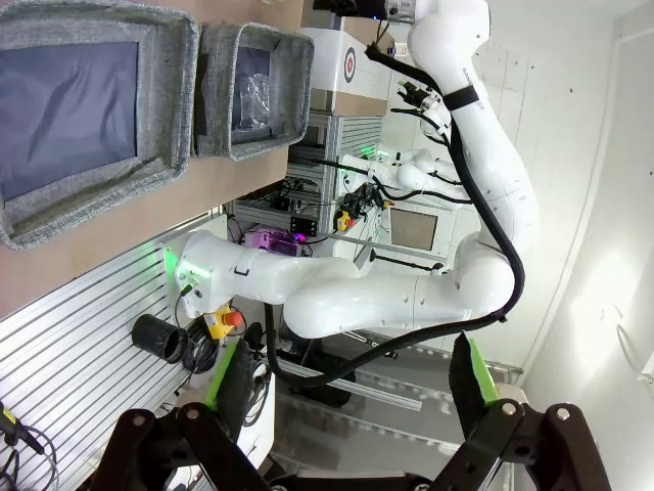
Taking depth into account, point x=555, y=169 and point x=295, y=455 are 3384 millimetres apart.
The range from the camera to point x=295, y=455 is 2786 millimetres.
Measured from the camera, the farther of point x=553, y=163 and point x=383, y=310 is point x=553, y=163.
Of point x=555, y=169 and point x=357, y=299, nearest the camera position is point x=357, y=299.
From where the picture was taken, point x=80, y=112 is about 338 millimetres away.
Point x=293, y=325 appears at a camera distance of 686 millimetres.
